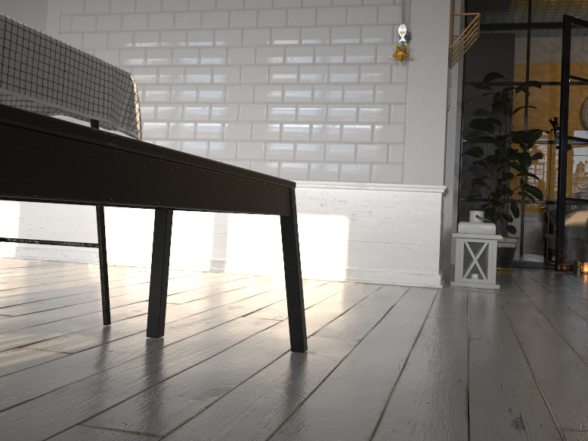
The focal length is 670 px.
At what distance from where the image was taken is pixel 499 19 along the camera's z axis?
6.51m

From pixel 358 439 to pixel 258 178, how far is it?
599mm

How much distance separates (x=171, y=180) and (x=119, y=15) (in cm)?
376

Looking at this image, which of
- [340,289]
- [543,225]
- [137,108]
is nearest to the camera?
[137,108]

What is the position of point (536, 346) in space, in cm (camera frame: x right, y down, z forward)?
(76, 39, 210)

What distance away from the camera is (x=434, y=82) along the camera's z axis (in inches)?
154

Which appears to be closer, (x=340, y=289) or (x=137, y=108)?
(x=137, y=108)

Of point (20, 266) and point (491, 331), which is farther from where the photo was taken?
point (20, 266)

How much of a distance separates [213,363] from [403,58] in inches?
110

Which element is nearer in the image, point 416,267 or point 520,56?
point 416,267

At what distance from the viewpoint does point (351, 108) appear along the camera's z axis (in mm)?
4031

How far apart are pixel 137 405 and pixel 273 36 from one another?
10.7 ft

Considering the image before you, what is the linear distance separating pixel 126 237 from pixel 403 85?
2038mm

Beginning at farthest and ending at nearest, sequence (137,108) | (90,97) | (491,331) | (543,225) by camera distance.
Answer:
1. (543,225)
2. (491,331)
3. (137,108)
4. (90,97)

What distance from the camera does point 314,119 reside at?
13.4 feet

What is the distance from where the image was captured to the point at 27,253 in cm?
459

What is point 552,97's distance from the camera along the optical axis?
20.9 ft

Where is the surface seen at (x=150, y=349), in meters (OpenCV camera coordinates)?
(-0.37, 0.34, 1.76)

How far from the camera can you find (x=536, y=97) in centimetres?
642

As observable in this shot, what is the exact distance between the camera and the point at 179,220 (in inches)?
170

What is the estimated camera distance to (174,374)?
1.50m

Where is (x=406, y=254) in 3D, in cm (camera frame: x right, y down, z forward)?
(66, 20, 396)

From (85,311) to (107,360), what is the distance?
81cm
